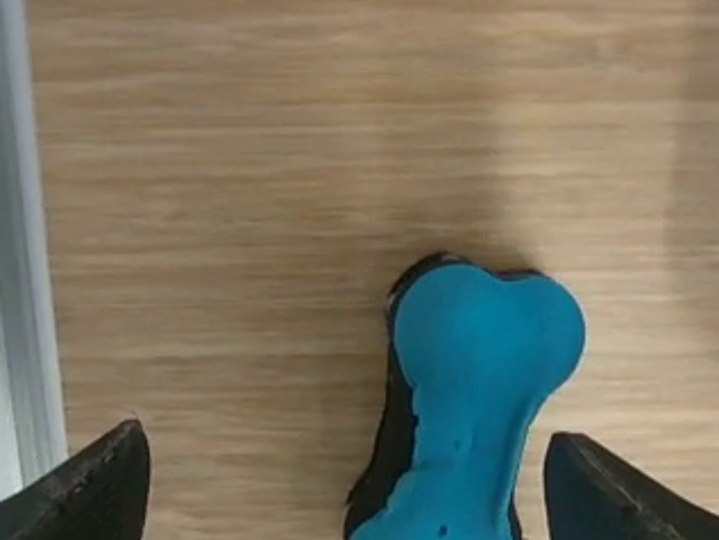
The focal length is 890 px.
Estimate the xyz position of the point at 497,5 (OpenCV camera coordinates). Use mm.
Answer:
(27, -51, 176)

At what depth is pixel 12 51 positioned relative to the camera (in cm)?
18.1

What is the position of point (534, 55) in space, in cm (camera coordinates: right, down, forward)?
(3.4, -4.2, 17.8)

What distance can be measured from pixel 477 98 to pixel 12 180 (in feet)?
0.317

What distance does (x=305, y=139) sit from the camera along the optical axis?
182 mm

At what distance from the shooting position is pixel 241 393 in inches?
7.54

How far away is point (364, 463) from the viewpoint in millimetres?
194

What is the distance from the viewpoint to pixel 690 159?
18.0 centimetres

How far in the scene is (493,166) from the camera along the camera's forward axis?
0.182m

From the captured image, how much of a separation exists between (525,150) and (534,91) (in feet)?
0.038

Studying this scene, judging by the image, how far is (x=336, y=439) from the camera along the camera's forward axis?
19.3 cm

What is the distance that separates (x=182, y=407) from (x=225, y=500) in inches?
0.92

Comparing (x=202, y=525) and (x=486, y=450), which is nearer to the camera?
(x=486, y=450)

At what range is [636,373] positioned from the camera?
0.618 ft

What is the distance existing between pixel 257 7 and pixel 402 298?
2.50 inches

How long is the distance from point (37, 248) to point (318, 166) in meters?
0.061

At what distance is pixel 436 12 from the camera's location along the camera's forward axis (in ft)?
0.580

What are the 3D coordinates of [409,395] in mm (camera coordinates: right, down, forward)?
(10, 24, 171)

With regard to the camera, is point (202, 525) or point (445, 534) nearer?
point (445, 534)

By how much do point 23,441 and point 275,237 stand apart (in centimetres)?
7.4
